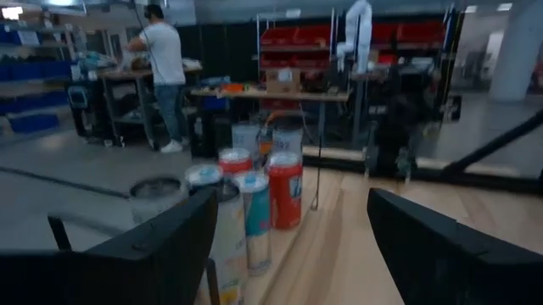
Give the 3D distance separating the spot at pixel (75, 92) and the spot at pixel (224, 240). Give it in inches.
159.3in.
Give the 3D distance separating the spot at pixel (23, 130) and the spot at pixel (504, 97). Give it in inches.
276.0in.
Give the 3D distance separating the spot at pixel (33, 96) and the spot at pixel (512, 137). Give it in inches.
206.7in.
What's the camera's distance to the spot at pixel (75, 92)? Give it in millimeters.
3394mm.
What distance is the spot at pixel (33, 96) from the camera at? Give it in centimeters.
391.5cm.
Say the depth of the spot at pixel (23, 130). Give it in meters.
3.843m.
